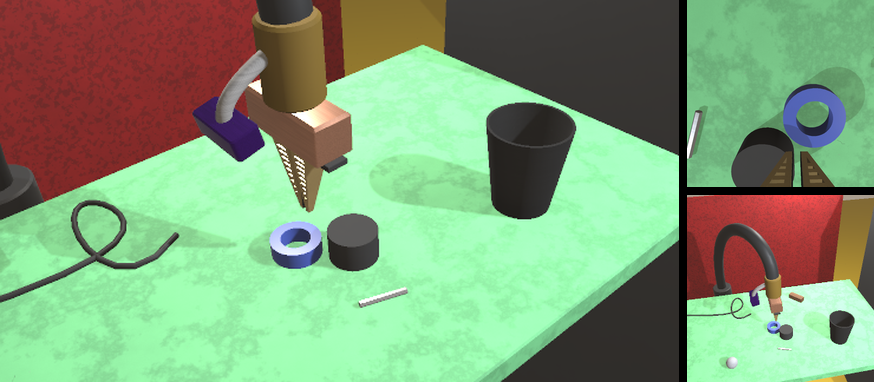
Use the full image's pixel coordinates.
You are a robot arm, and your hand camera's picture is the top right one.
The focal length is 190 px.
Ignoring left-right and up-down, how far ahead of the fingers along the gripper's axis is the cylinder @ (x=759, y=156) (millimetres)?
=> Approximately 30 millimetres.
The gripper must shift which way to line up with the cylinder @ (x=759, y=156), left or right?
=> Left.
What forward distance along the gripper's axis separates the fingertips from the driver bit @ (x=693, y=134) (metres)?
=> Approximately 0.056 metres.
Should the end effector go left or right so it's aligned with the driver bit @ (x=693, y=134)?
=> Left.
